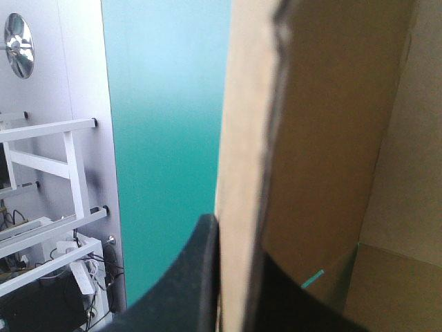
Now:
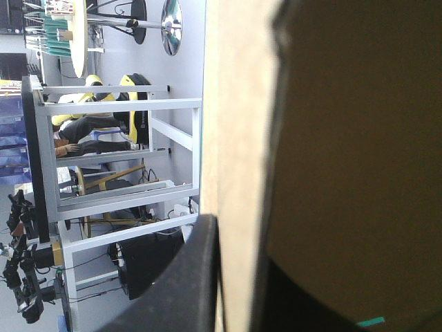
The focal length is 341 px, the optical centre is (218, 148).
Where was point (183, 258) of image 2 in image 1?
on the gripper
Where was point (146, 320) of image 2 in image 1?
on the gripper
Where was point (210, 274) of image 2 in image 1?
on the gripper
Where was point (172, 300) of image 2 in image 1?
on the gripper
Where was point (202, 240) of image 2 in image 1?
on the gripper
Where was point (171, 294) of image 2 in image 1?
on the gripper
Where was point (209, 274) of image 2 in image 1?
on the gripper
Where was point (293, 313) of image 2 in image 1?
on the gripper
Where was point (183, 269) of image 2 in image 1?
on the gripper
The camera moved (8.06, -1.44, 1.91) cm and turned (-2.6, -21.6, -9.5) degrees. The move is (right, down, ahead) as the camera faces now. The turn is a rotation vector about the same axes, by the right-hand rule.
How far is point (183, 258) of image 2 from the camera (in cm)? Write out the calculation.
In image 1: it moves with the camera, so can't triangulate
Depth by eye: about 8.7 cm
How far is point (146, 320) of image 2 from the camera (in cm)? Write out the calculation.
In image 1: it moves with the camera, so can't triangulate
Depth by eye: about 6.2 cm
